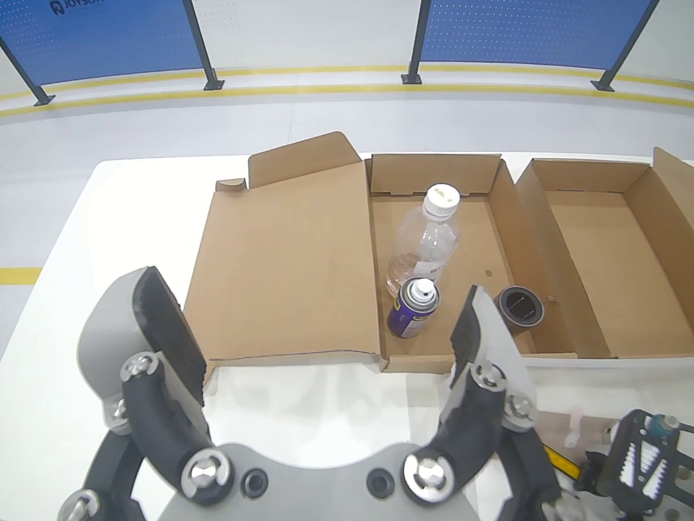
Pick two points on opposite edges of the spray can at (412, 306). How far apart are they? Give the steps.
Real span ≈ 4.0 cm
Edges: (395, 298), (429, 315)
Span in pixels = √((429 − 395)² + (315 − 298)²) = 38 px
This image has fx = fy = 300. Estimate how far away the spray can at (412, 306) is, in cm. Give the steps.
Distance from the camera = focal length × real span / span in pixels = 300 × 4.0 / 38 = 31.6 cm
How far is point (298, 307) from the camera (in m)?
0.383
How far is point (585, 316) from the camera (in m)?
0.344
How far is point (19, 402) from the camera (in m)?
0.375
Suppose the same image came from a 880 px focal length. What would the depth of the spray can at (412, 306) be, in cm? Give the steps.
Distance from the camera = focal length × real span / span in pixels = 880 × 4.0 / 38 = 92.6 cm
